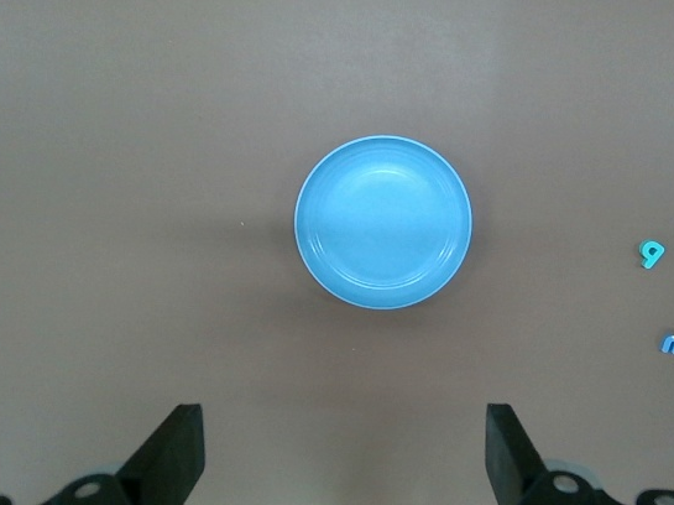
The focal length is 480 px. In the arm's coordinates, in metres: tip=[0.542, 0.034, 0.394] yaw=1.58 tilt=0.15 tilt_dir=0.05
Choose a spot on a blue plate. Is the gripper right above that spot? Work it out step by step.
Blue plate: pixel (385, 208)
Spot straight below the gripper: (364, 205)
Offset right in the picture ≈ 0.024 m
Offset up in the picture ≈ -0.005 m
Picture right, in the arm's axes = (cos(yaw), sin(yaw)) = (cos(1.58), sin(1.58)) = (-0.009, 1.000)
Picture up, in the arm's axes = (-sin(yaw), cos(yaw)) = (-1.000, -0.009)
Move = offset right × picture right + offset up × picture up = 0.024 × (-0.009, 1.000) + (-0.005) × (-1.000, -0.009) = (0.005, 0.024) m
Target = tip + move = (0.542, 0.034) + (0.005, 0.024) = (0.547, 0.058) m
Distance to move = √(0.005² + 0.024²) = 0.025 m
Lined up (within 0.02 m)? 0.025 ≥ 0.02, so no
